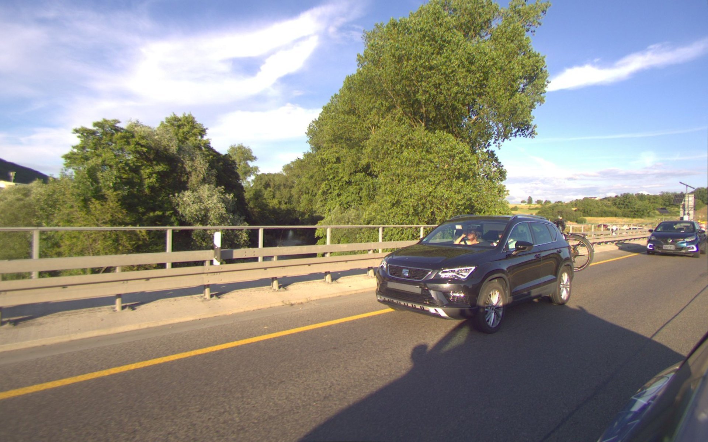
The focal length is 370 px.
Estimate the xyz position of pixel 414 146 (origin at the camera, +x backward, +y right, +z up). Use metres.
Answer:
(-32.76, 5.82, 6.07)

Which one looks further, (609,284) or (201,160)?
(201,160)

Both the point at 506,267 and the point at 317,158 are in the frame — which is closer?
the point at 506,267

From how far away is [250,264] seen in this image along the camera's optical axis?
6.63m

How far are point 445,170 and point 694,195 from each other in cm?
4294

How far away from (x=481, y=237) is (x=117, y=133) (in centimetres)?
4079

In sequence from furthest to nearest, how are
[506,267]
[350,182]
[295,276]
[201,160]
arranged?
[350,182], [201,160], [295,276], [506,267]

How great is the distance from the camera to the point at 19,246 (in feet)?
118

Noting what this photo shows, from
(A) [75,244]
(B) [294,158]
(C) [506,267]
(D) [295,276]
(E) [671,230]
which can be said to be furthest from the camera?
(B) [294,158]

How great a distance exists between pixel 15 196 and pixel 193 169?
16.9 m

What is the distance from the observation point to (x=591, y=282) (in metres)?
8.87

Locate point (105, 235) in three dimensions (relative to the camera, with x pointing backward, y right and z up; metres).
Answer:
(-33.02, -22.00, -1.61)

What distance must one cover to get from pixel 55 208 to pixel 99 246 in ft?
31.0

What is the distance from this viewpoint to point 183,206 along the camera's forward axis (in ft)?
136

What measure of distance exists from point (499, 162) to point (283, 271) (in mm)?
30860

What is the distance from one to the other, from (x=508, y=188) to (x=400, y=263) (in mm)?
34604

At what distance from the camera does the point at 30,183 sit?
132ft

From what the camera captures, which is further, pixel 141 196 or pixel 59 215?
pixel 141 196

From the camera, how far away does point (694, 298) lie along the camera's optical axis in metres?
7.10

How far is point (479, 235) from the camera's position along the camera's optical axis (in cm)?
685

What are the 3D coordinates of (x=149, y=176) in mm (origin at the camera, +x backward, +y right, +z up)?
(-39426, -21456, 4131)

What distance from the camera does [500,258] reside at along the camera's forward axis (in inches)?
203

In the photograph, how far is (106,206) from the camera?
3109 cm
